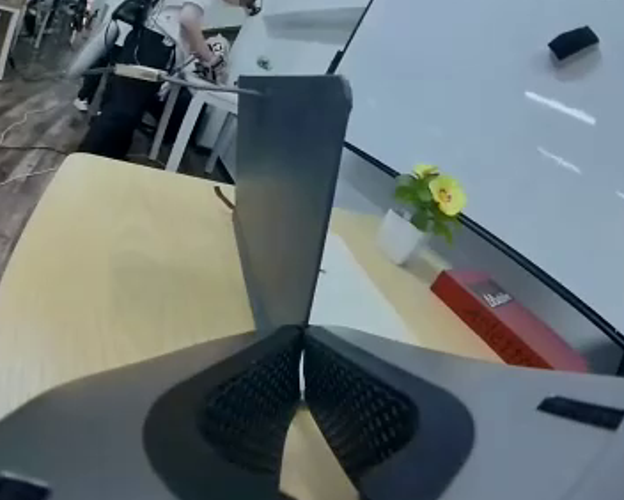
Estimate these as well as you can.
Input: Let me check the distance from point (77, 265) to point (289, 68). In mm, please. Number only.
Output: 2072
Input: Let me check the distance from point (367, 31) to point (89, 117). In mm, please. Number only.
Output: 2532
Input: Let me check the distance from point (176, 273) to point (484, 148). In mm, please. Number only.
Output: 663
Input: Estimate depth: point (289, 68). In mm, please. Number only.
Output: 1699
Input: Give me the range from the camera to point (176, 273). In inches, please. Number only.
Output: 7.6
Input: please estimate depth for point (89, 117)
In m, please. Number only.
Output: 1.818
